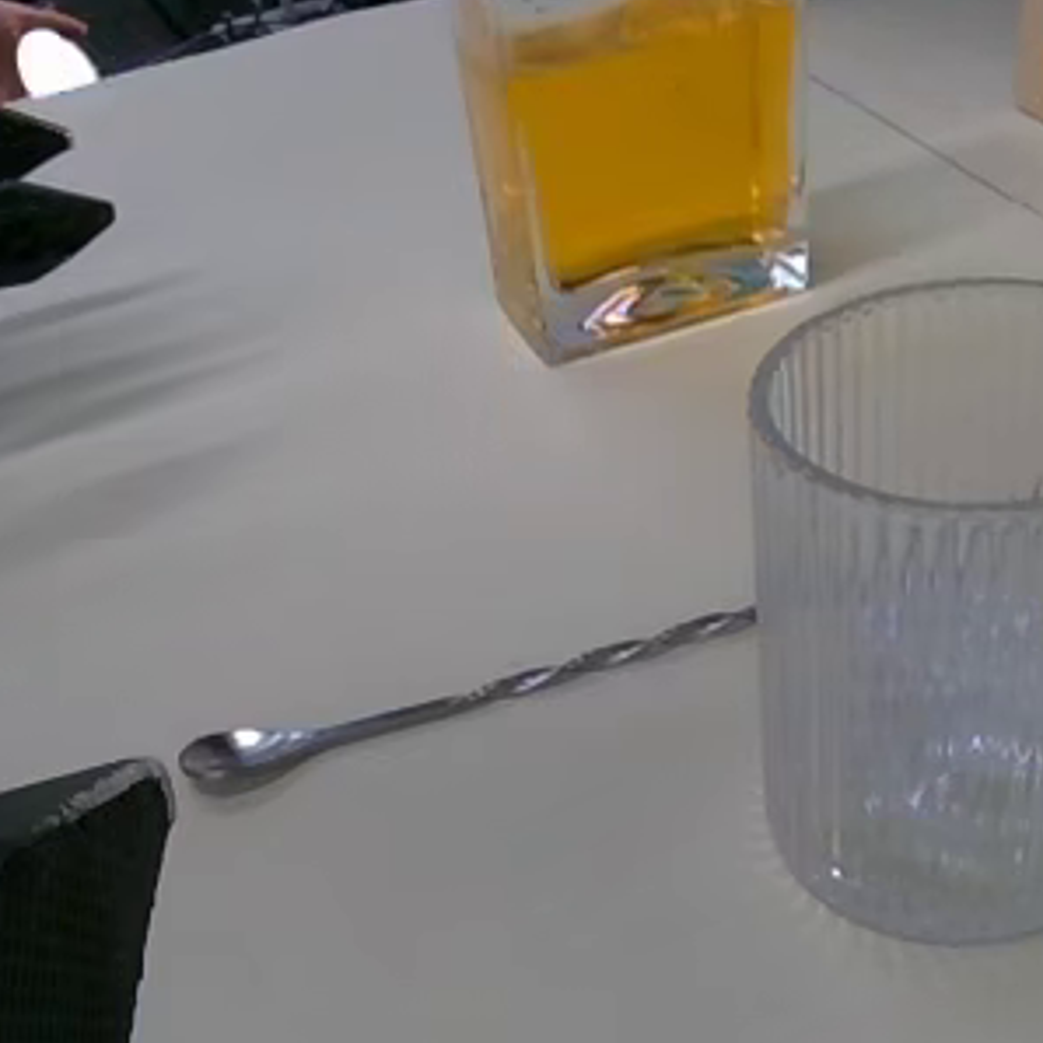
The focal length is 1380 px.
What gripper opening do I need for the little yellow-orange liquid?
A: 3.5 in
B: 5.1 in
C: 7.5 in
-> A
